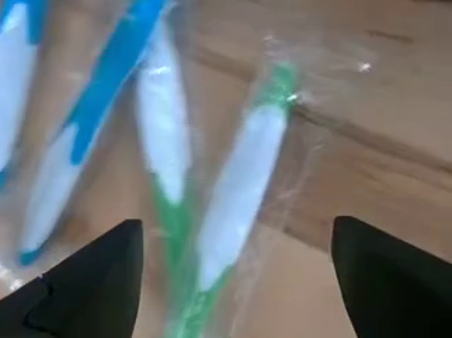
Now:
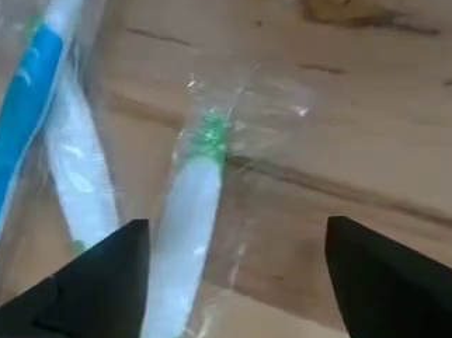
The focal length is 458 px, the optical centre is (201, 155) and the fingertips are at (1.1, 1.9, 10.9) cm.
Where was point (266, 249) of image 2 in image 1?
[317, 195]
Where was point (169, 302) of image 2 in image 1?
[227, 229]
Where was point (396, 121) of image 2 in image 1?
out of view
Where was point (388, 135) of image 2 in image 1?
[443, 100]
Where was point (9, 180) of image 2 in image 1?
[103, 111]
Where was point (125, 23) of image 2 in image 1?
out of view
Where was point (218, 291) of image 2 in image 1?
[269, 230]
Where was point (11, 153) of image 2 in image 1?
[109, 87]
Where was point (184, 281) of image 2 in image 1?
[242, 213]
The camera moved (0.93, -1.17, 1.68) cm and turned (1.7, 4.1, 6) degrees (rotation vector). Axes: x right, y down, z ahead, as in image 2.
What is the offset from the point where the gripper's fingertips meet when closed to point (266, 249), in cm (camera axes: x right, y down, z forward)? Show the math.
Match in image 1: (317, 195)
Lens distortion: small
Without the rotation = (317, 195) rotated by (-1.7, -4.1, -6) degrees = (287, 197)
Disparity in y = 197 − 249 = -52 px
Pixels from centre = 197 − 155 = 42 px
Depth = (focal length × move down − pixels from centre × move ahead) / disparity = (458 × (-1.17) − 42 × 1.68) / (-52) = (-535.86 − 70.56) / (-52) = -606.42 / (-52) = 11.7 cm
Right of the camera = (x − centre x) × depth / focal length = (266 − 201) × 11.7 / 458 = 1.7 cm
Down from the camera = (y − centre y) × depth / focal length = (249 − 155) × 11.7 / 458 = 2.4 cm
Offset = (right, down, depth) − fingertips = (1.7, 2.4, 11.7) − (1.1, 1.9, 10.9) = (0.6, 0.5, 0.8) cm
Is that point where the fingertips would close? maybe
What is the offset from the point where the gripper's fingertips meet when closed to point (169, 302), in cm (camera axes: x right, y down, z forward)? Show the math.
Match in image 1: (227, 229)
Lens distortion: small
Without the rotation = (227, 229) rotated by (-1.7, -4.1, -6) degrees = (203, 241)
Disparity in y = 241 − 302 = -61 px
Pixels from centre = 241 − 155 = 86 px
Depth = (focal length × move down − pixels from centre × move ahead) / disparity = (458 × (-1.17) − 86 × 1.68) / (-61) = (-535.86 − 144.48) / (-61) = -680.34 / (-61) = 11.2 cm
Right of the camera = (x − centre x) × depth / focal length = (169 − 201) × 11.2 / 458 = -0.8 cm
Down from the camera = (y − centre y) × depth / focal length = (302 − 155) × 11.2 / 458 = 3.6 cm
Offset = (right, down, depth) − fingertips = (-0.8, 3.6, 11.2) − (1.1, 1.9, 10.9) = (-1.9, 1.7, 0.3) cm
Is that point where the fingertips would close? maybe
